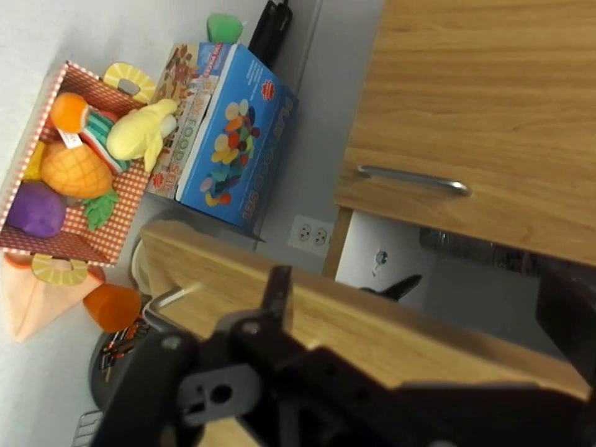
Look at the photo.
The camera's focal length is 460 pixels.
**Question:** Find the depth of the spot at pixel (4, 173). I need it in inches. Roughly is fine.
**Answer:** 27 in.

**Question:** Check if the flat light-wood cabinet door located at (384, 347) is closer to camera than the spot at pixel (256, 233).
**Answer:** Yes.

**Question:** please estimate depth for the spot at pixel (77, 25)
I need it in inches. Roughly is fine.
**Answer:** 29 in.

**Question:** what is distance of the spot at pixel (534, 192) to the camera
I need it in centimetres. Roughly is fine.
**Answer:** 36 cm.

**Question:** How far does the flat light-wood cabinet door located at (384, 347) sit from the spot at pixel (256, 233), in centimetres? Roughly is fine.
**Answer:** 74 cm.

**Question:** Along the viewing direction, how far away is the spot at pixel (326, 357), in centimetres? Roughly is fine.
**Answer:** 10 cm.

